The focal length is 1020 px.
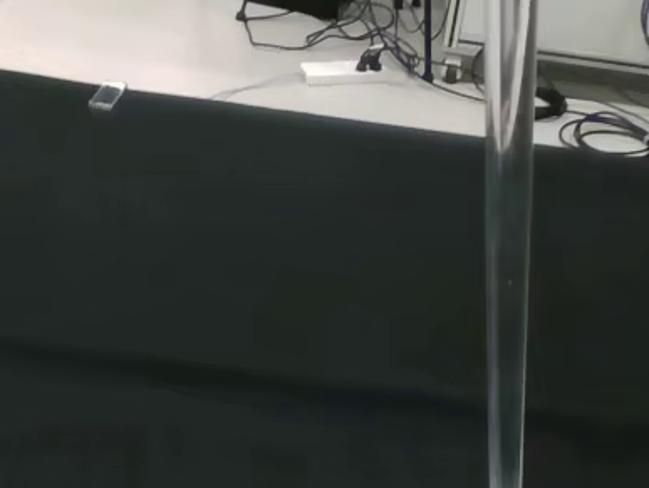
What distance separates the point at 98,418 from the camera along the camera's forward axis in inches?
20.42

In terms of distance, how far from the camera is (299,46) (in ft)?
8.984

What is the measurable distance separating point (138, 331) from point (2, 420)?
0.313 ft

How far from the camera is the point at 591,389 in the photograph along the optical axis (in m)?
0.575

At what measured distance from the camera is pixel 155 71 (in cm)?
250.8

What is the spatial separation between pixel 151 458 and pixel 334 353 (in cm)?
12.9

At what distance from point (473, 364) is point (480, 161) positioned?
0.836ft

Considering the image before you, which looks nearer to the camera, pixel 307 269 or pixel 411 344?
pixel 411 344

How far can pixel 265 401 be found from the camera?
54.0cm

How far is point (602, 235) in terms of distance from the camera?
2.374ft

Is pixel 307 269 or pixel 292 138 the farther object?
pixel 292 138

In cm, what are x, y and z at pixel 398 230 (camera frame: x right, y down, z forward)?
(5.1, -0.9, 70.1)

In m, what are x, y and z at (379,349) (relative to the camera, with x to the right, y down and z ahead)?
(0.032, 0.061, 0.588)

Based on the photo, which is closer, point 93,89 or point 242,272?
point 242,272

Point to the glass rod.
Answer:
(507,307)

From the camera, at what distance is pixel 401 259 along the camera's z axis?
671 mm

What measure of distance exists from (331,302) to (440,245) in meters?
0.106

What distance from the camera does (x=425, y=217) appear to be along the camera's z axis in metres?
0.719
